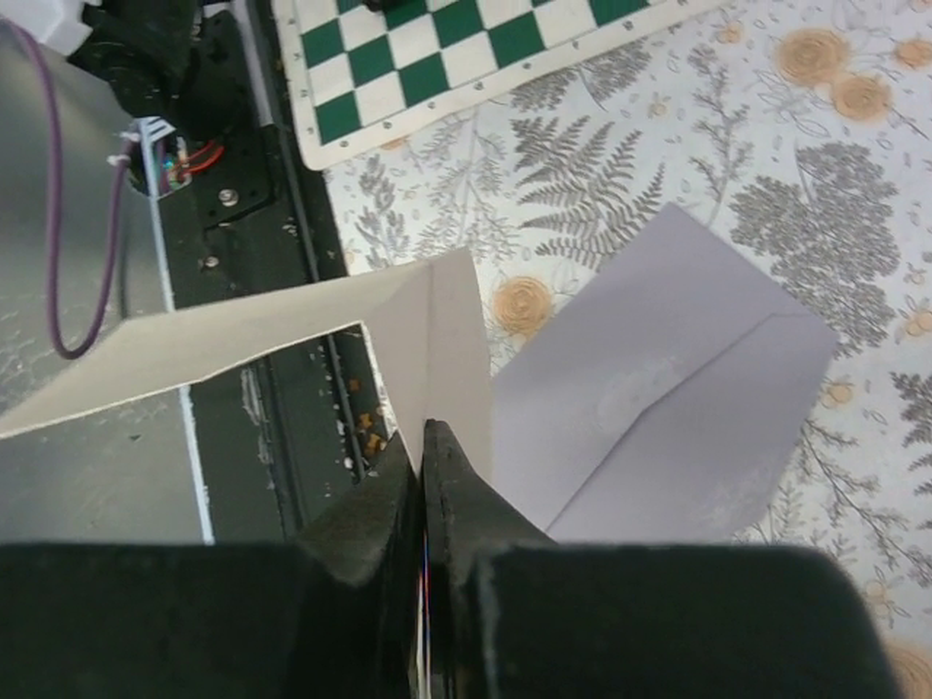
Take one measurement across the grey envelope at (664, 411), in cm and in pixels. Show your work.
True size ~ 16.3 cm
Edge pixels: (552, 321), (771, 497)
Apparent size = sqrt((771 - 552)**2 + (497 - 321)**2) = 281 px
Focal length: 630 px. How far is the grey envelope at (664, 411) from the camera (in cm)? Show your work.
Distance from the camera = focal length * true size / apparent size = 630 * 16.3 / 281 = 36.5 cm
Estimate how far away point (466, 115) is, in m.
0.463
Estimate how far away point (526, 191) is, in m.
0.437
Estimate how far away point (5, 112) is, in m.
0.638
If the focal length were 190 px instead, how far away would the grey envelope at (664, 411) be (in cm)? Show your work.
Distance from the camera = focal length * true size / apparent size = 190 * 16.3 / 281 = 11.0 cm
